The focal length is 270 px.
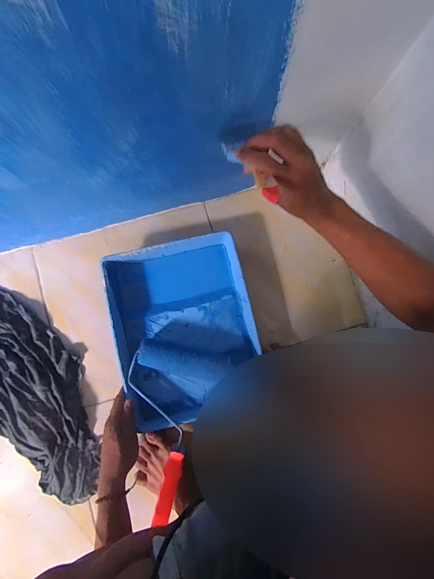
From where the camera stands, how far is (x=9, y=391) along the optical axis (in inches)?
20.10

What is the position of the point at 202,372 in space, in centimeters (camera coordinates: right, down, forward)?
(-3.1, 17.1, 54.9)

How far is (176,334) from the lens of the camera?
1.804 ft

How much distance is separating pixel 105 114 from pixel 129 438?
491 millimetres

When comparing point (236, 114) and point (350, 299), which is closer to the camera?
point (236, 114)

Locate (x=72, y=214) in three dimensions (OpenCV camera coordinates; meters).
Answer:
(-0.282, -0.145, 0.518)

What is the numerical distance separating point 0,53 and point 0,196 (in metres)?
0.242

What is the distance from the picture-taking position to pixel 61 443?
1.692 ft

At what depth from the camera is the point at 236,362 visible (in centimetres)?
55.2

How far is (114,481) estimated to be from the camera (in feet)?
1.382

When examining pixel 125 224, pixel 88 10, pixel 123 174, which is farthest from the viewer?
pixel 125 224

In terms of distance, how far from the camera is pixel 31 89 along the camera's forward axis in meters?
0.269

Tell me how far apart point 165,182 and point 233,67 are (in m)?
0.236

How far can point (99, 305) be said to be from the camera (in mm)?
591

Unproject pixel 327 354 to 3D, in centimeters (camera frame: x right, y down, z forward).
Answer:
(24.0, 14.3, 57.9)

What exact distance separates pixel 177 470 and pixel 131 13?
606mm

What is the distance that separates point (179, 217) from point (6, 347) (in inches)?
17.27

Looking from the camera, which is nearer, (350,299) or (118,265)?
(118,265)

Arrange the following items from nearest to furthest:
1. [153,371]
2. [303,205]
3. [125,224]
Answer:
[303,205] → [153,371] → [125,224]

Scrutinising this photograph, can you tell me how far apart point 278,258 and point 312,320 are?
16.1 centimetres

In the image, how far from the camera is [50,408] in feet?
1.701

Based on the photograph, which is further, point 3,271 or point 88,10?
point 3,271

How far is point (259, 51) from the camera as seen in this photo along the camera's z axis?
0.293 meters
